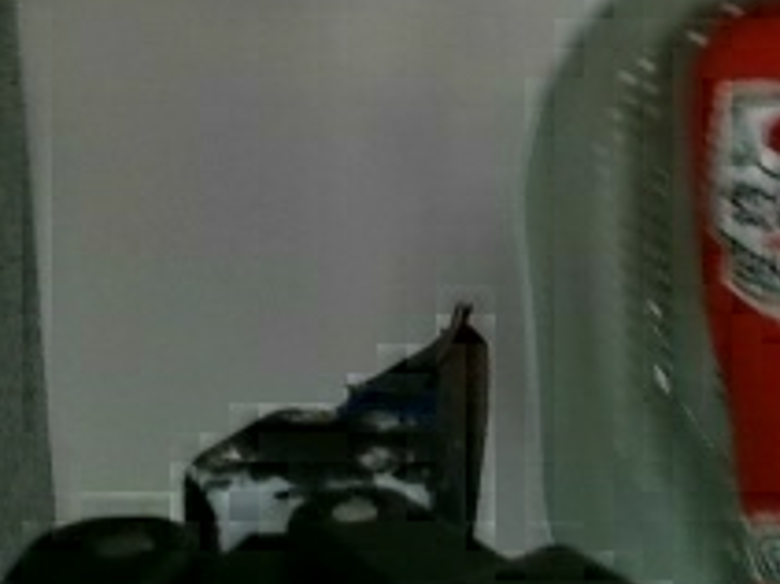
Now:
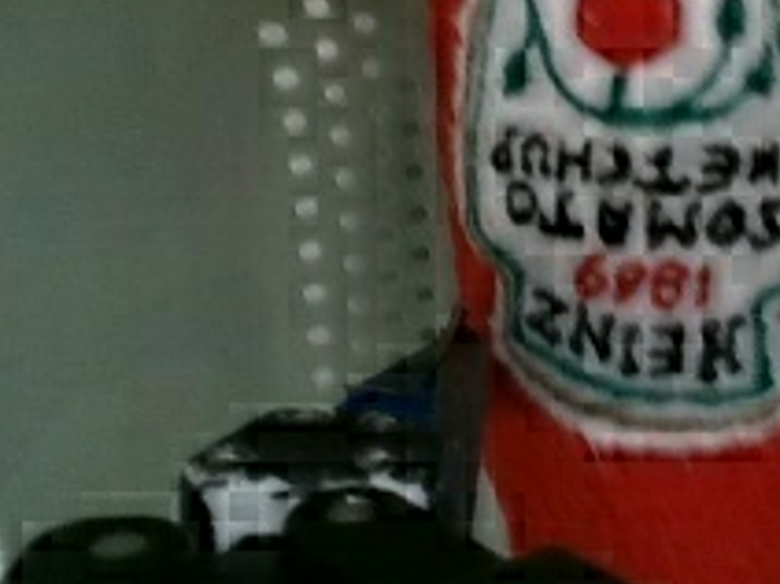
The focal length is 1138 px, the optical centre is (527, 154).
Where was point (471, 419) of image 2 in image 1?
on the gripper
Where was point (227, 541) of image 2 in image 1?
on the gripper
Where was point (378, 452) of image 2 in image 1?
on the gripper
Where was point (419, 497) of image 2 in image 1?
on the gripper
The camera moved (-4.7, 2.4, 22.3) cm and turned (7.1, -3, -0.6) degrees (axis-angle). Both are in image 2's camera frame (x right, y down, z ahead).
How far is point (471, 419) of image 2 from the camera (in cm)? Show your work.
In image 1: it moves with the camera, so can't triangulate
Estimated depth ≈ 13.7 cm
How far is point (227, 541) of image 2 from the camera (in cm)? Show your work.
In image 1: it moves with the camera, so can't triangulate
Estimated depth ≈ 10.5 cm
